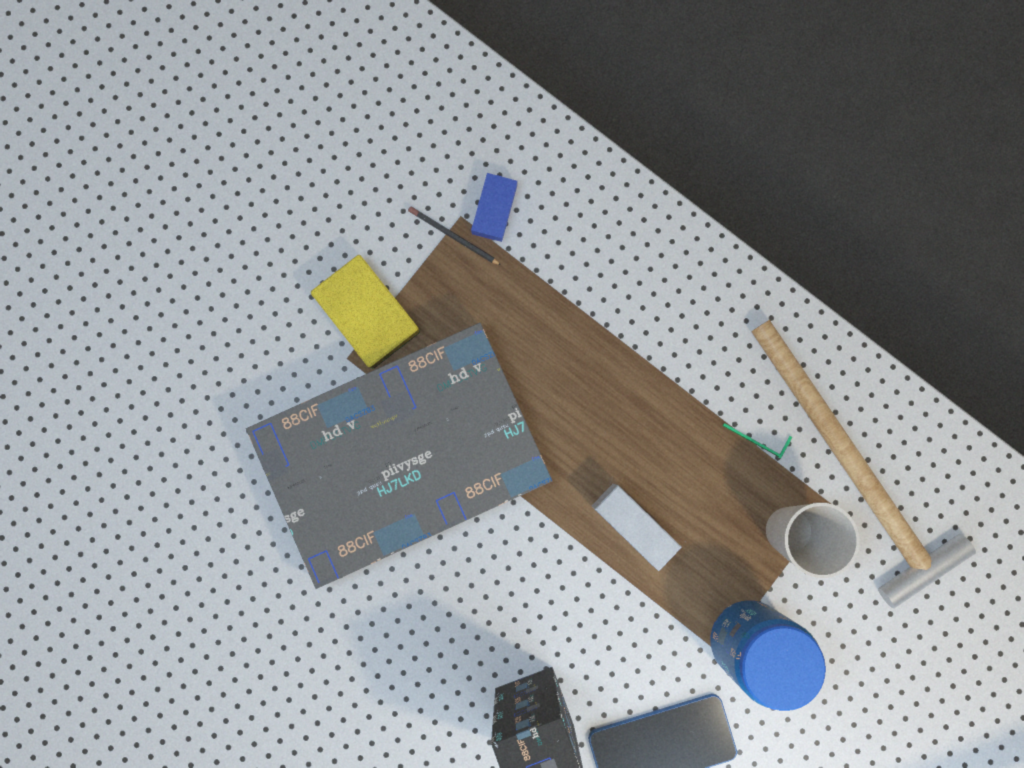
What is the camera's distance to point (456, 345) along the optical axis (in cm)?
103.2

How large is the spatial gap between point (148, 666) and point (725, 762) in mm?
653

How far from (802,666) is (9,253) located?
3.214 feet

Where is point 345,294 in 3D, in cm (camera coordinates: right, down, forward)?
(-18.6, -10.0, 105.8)

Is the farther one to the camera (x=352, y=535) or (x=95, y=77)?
(x=95, y=77)

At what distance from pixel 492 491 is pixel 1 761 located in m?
0.63

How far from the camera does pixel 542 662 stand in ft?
3.48

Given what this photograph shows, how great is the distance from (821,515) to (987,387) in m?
0.95

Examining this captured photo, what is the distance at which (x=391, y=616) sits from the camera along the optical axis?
3.495 ft

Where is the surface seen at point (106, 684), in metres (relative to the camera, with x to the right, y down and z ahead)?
(-0.455, 0.337, 1.061)

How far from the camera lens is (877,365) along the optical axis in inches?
42.63

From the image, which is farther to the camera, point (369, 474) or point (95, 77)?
point (95, 77)

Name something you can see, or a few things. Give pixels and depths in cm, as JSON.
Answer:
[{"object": "cup", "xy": [815, 538], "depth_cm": 105.0}, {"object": "sponge", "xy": [365, 312], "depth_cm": 105.6}]

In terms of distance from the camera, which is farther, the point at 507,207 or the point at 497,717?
the point at 507,207

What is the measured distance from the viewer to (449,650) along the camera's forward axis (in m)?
1.06

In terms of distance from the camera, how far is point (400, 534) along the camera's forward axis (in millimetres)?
1019

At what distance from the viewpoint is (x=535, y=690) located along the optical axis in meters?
0.98

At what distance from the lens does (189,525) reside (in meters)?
1.07
